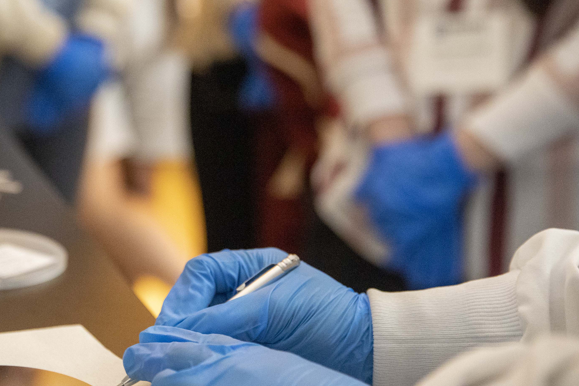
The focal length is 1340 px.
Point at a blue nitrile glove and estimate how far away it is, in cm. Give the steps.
Pixel: (275, 309)
Opposite edges: (177, 282), (371, 337)
Size in the image = sqrt((371 - 177)^2 + (337 - 282)^2) = 202 px
Actual size ≈ 12.3 cm
Depth = focal length * actual size / size in the image = 1340 * 12.3 / 202 = 81.6 cm
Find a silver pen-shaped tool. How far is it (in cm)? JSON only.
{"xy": [241, 291], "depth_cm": 81.3}
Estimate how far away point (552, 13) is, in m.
1.41
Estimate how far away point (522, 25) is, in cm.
142.4
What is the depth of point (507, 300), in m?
0.79
